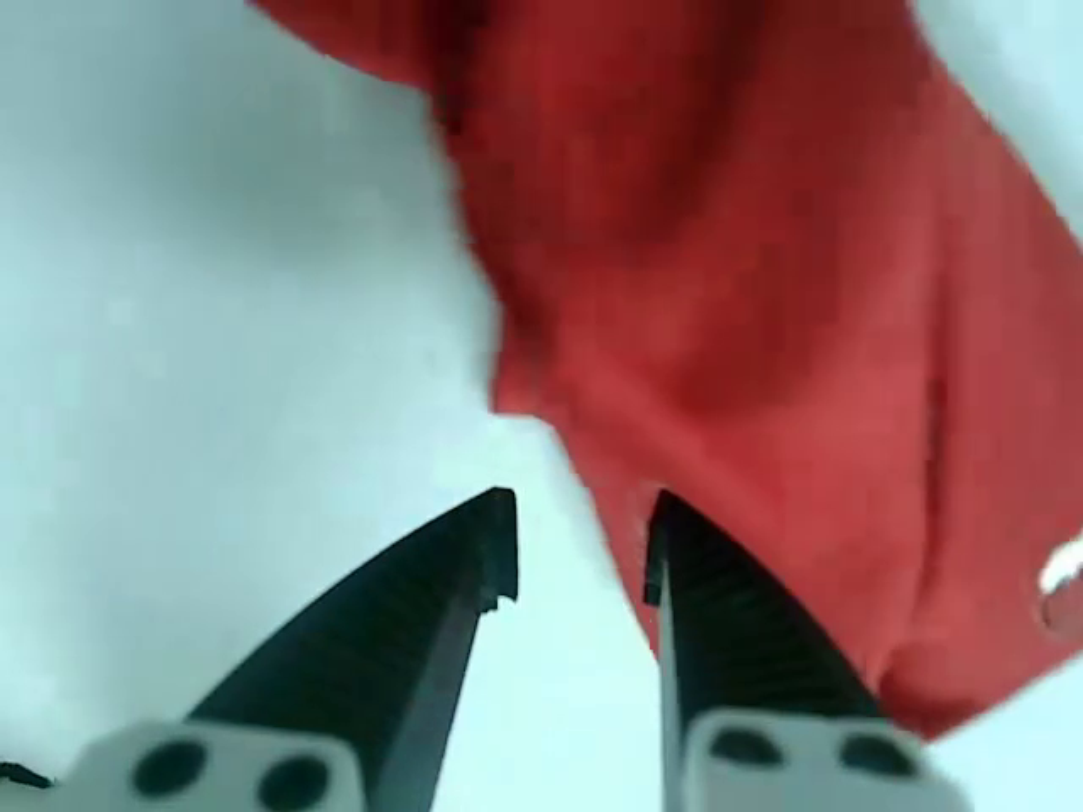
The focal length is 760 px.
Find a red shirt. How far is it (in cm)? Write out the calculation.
Location: (728, 254)
Endpoints: (522, 413), (999, 133)
Apparent size = sqrt((999 - 522)^2 + (413 - 133)^2) = 553 px
Real size ≈ 10.6 cm
Distance from the camera = focal length * real size / apparent size = 760 * 10.6 / 553 = 14.6 cm
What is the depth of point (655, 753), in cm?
21.7
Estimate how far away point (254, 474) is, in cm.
17.7
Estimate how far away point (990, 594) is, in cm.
19.0
